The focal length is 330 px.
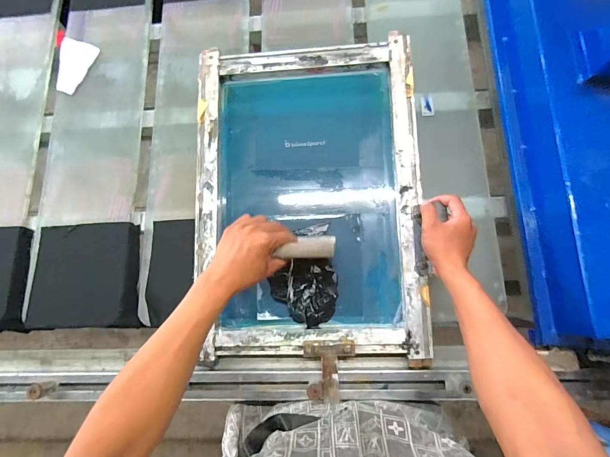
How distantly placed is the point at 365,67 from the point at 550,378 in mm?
544

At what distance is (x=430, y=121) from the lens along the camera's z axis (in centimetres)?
65.6

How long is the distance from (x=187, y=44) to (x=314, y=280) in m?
0.58

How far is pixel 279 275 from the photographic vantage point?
591 mm

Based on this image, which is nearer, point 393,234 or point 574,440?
point 574,440

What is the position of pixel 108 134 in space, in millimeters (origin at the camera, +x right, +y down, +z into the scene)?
(-408, -195, 694)

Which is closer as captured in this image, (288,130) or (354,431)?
(354,431)

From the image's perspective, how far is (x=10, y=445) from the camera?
1.20 metres

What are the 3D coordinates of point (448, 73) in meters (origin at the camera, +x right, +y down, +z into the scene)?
(0.284, -0.307, 0.663)

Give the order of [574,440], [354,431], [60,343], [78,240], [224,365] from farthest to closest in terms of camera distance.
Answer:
[60,343] > [78,240] > [224,365] > [354,431] > [574,440]

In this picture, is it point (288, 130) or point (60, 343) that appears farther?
point (60, 343)

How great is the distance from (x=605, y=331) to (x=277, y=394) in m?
0.47

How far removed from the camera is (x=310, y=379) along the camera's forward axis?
1.807 ft

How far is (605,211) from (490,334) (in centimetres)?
27.8

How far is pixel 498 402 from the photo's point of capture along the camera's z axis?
0.35 metres

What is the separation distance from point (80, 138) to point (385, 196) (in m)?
0.63

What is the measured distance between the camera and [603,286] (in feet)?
1.50

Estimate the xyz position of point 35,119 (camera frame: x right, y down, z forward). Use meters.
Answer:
(-0.575, -0.233, 0.715)

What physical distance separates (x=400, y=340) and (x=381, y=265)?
4.96 inches

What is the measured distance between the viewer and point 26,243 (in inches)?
26.08

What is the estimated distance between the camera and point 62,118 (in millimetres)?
716

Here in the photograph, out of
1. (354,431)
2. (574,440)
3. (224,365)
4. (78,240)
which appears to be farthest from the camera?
(78,240)

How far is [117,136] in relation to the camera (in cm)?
69.1
